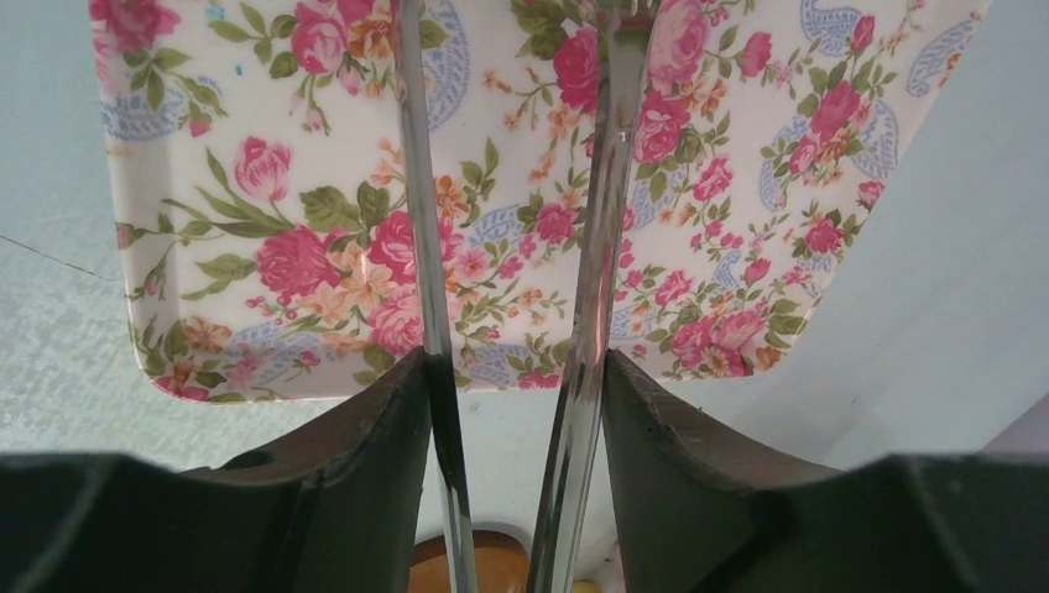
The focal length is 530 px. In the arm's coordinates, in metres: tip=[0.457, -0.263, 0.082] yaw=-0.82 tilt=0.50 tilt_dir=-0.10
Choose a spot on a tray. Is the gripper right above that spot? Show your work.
Tray: at (311, 247)
Spot straight below the gripper: (455, 258)
Gap right in the picture ≈ -0.049 m
Gap up in the picture ≈ 0.013 m
Picture right, in the arm's axes = (cos(yaw), sin(yaw)) = (cos(-0.82), sin(-0.82)) = (0.682, -0.731)
Picture up, in the arm's axes = (-sin(yaw), cos(yaw)) = (0.731, 0.682)
Move = gap right × picture right + gap up × picture up = -0.049 × (0.682, -0.731) + 0.013 × (0.731, 0.682) = (-0.024, 0.045) m
Goal = tip + move = (0.457, -0.263) + (-0.024, 0.045) = (0.433, -0.218) m
Distance to move = √((-0.024)² + 0.045²) = 0.051 m
Lined up (within 0.02 m)? 0.051 ≥ 0.02, so no
